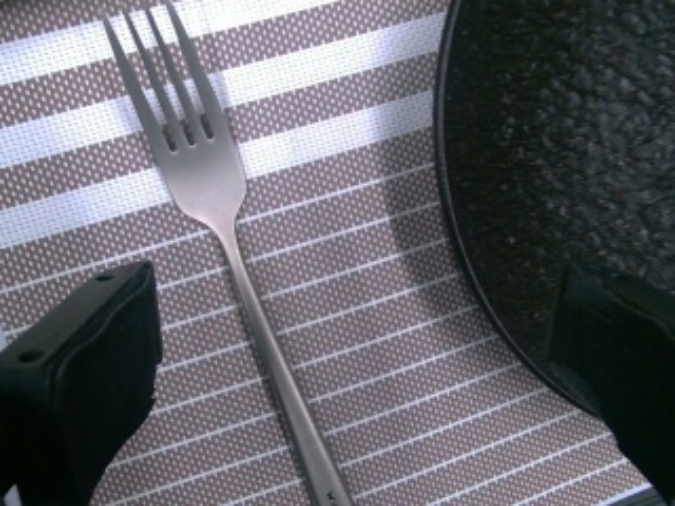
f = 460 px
the dark speckled plate seen at (625, 135) range from camera (millimeters) = 158
the brown striped placemat seen at (372, 262) range from camera (millimeters) = 154
the silver fork seen at (222, 207) range from camera (millimeters) = 141
point (612, 47) range from camera (millimeters) = 152
point (479, 60) range from camera (millimeters) = 134
point (344, 422) range from camera (millimeters) = 157
